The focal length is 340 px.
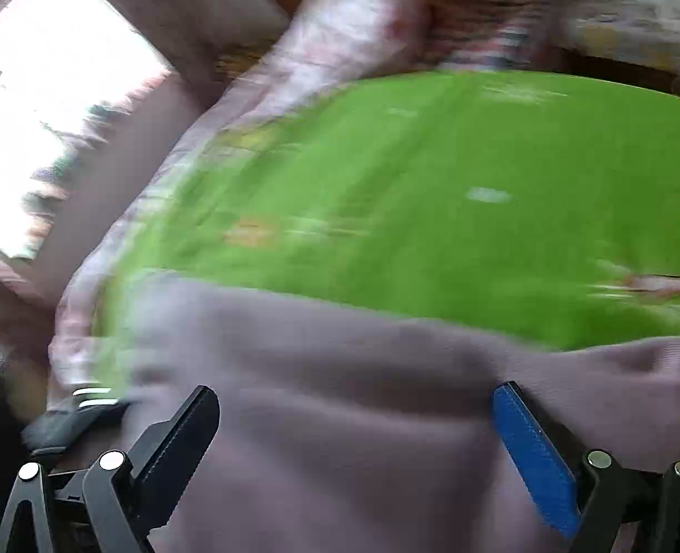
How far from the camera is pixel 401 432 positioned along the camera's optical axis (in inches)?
4.24

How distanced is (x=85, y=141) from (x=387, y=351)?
233.6 cm

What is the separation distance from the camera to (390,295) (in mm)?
174

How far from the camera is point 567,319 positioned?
0.379 ft

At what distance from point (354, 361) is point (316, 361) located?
16 mm

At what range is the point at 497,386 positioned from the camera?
0.102 meters

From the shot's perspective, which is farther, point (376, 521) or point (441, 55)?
point (441, 55)

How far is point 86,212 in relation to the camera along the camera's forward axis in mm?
1605

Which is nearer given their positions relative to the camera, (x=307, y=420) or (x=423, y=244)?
(x=307, y=420)

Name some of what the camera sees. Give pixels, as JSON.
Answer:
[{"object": "bright window", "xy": [23, 111]}]

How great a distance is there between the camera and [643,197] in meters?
0.117

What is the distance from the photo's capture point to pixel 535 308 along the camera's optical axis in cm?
12.6

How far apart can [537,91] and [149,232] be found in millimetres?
529

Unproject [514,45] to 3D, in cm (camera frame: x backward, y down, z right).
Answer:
(-58.0, -54.1, 39.0)

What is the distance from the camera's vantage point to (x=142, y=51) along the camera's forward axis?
158.0 centimetres

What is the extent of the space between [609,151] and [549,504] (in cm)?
18.5

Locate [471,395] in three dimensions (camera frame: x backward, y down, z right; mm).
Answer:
(-105, 40, 44)

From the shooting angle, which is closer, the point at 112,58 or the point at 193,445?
the point at 193,445
